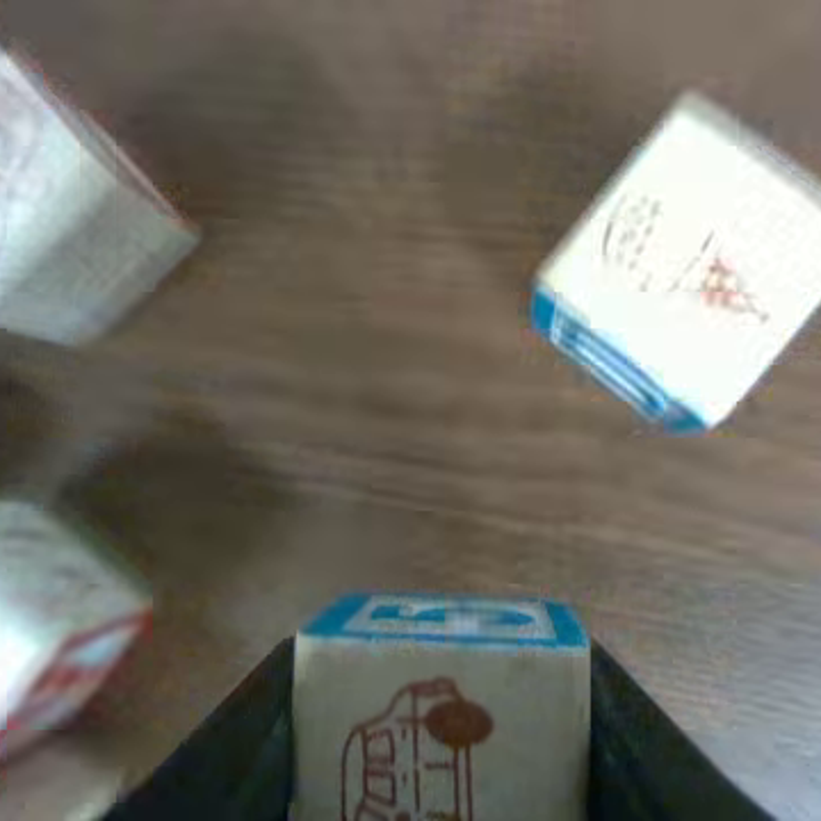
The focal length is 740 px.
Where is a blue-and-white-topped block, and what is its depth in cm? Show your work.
Pixel: (710, 249)
Opposite edges: (603, 193), (787, 343)
Apparent size = sqrt((787 - 603)**2 + (343 - 193)**2) = 237 px
Physical size ~ 3.1 cm
Depth = focal length * physical size / apparent size = 740 * 3.1 / 237 = 9.7 cm
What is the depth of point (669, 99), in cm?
13.1
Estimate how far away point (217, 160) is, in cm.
13.9
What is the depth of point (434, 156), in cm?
13.5
